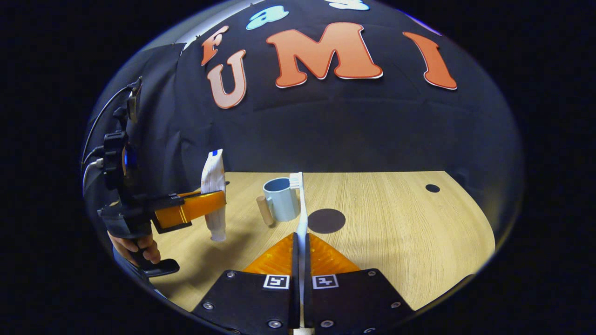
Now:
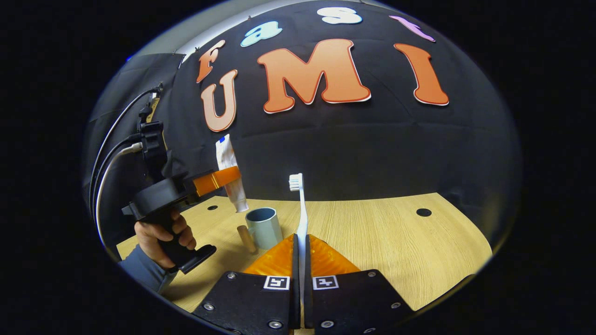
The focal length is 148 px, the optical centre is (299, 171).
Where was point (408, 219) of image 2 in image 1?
[418, 193]
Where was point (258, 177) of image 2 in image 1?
[271, 150]
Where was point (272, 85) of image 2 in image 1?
[283, 62]
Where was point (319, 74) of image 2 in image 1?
[331, 52]
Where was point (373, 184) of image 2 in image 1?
[384, 158]
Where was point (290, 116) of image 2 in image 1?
[303, 90]
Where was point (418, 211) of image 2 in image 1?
[427, 186]
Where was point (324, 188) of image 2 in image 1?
[337, 161]
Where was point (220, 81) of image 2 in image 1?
[228, 61]
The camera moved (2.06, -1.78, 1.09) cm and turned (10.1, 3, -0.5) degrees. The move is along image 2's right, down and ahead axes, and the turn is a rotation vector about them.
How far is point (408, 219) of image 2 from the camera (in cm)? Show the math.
Match in image 1: (418, 193)
Lens distortion: too large to triangulate
Estimated depth ~ 30.4 cm
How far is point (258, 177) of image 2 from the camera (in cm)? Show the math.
Match in image 1: (271, 150)
Lens distortion: small
Corrected for the turn = (271, 150) rotated by (-10.1, -3, 0.5) degrees = (263, 176)
Disparity in x = 263 - 258 = 5 px, too small to triangulate
Estimated depth ~ 60.3 cm
